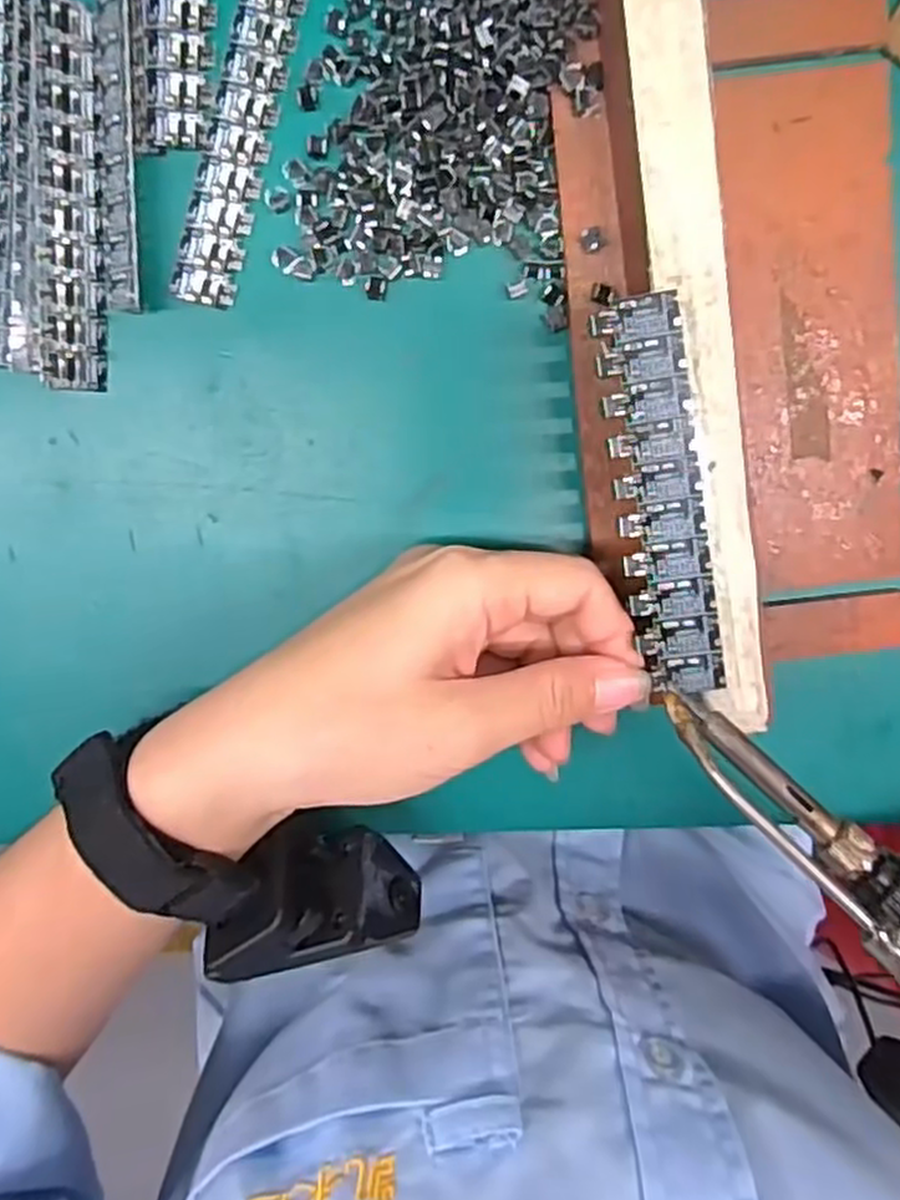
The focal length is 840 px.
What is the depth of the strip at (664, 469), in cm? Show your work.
Edges: (634, 295), (681, 693)
Actual size ≈ 10.9 cm
Apparent size = √((681 - 634)² + (693 - 295)²) = 401 px
Depth = focal length × actual size / apparent size = 840 × 10.9 / 401 = 22.8 cm
